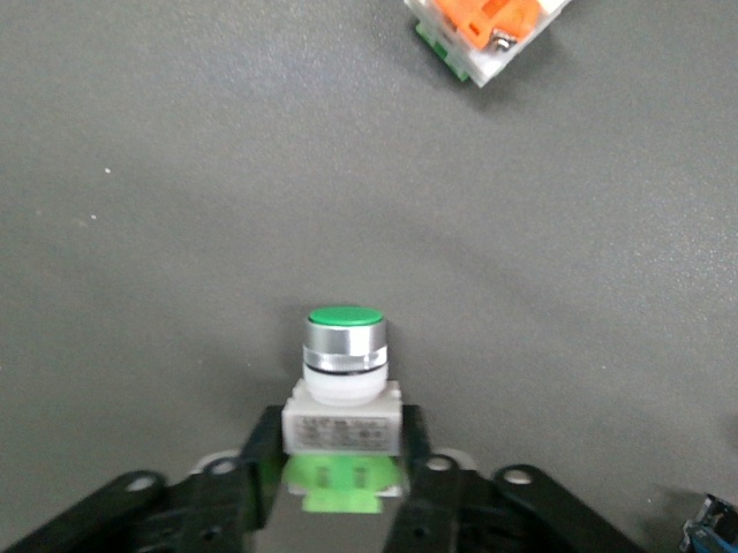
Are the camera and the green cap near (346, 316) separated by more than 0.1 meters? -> yep
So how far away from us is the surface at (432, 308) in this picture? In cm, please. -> 16.2 centimeters, roughly.
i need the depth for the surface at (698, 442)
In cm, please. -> 16.6 centimeters.
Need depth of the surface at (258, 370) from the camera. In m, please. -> It's 0.166 meters away.
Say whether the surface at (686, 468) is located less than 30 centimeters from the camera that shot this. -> yep
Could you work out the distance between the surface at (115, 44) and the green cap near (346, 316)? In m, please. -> They're about 0.122 meters apart.
